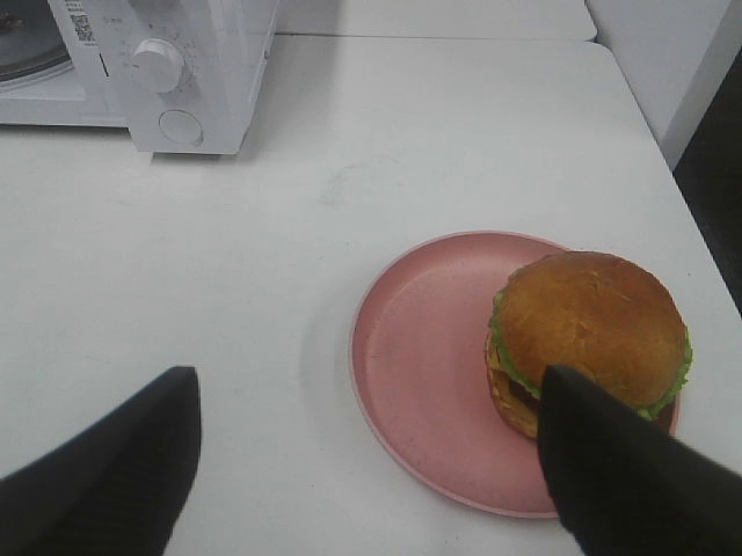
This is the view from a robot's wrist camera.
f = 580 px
> So is the pink plate near (417, 360) left of the fingers, or right of them? Tell me briefly.
Right, judging by the image.
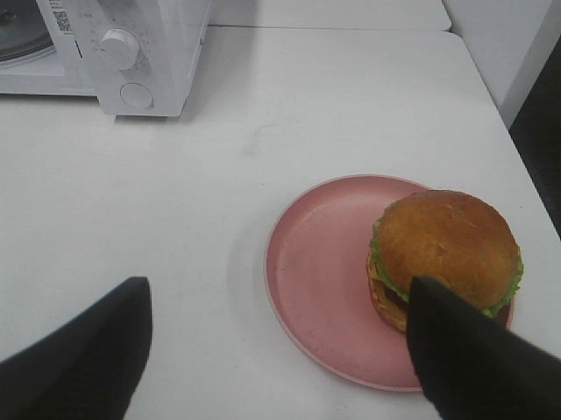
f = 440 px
> So is the round pink plate near (315, 271) left of the fingers, or right of them? Tell me briefly.
Right, judging by the image.
